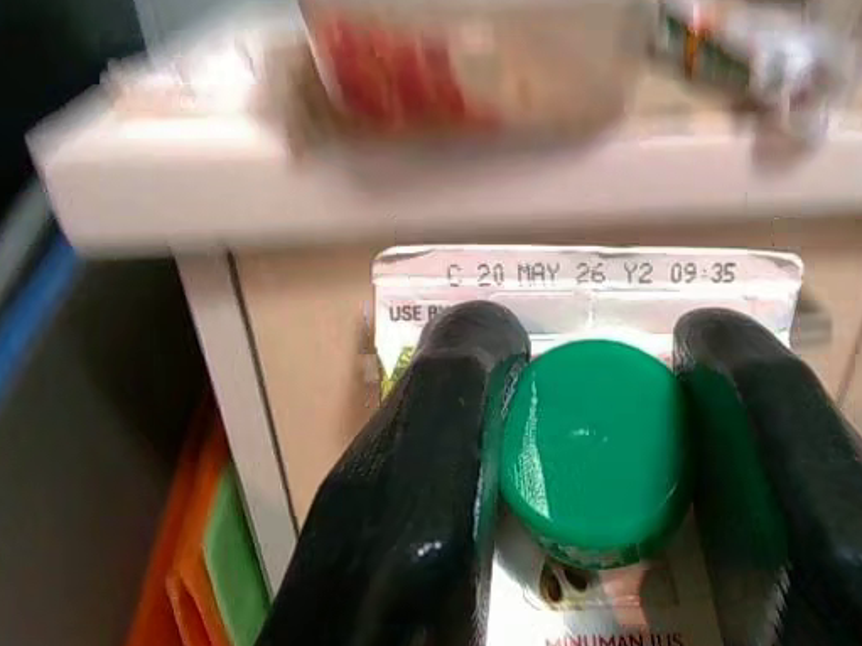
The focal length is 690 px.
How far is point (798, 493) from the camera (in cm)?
6.0
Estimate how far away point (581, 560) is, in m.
0.083
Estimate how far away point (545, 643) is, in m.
0.088
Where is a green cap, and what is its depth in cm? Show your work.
Position in the image: (592, 449)
Opposite edges: (595, 341), (595, 567)
Span in the image = 567 − 341 = 226 px
Physical span ≈ 2.9 cm
Depth = focal length × physical span ÷ span in the image = 690 × 2.9 ÷ 226 = 8.9 cm
